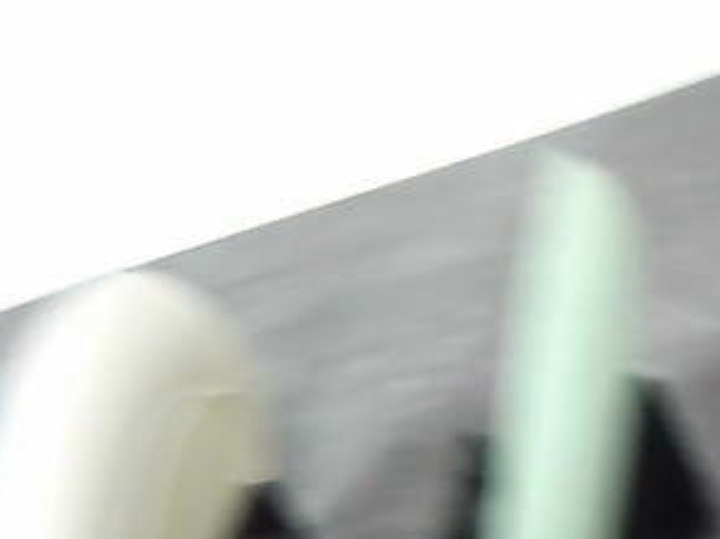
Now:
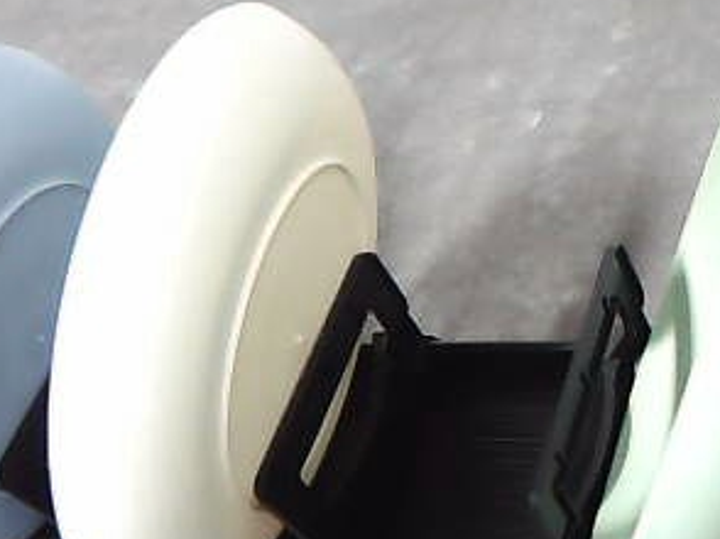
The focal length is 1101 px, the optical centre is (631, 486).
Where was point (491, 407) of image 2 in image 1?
out of view
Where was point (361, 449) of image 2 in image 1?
out of view
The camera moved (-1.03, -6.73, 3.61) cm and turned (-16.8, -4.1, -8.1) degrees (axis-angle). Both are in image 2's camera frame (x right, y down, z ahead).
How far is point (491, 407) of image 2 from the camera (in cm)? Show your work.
Match in image 1: out of view, so can't triangulate
Estimated depth ≈ 44.6 cm
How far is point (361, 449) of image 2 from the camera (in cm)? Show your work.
Match in image 1: out of view, so can't triangulate
Estimated depth ≈ 42.2 cm
